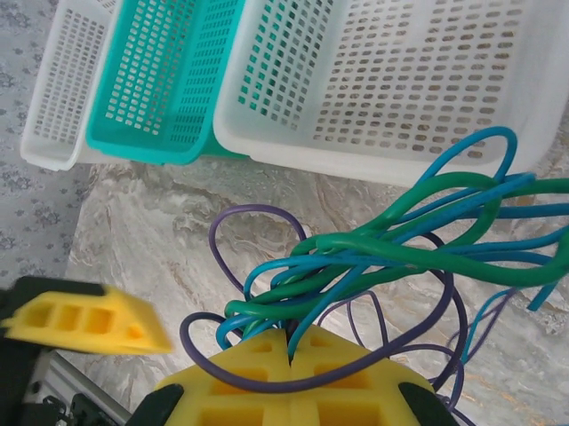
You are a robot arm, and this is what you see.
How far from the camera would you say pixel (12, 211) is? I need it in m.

0.642 meters.

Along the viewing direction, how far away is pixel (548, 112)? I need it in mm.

176 millimeters.

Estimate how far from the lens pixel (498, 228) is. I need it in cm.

27.1 centimeters.

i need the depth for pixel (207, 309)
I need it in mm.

433 millimeters.

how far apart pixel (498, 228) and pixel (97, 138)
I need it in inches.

19.2 inches.

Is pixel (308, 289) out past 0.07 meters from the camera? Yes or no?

Yes.

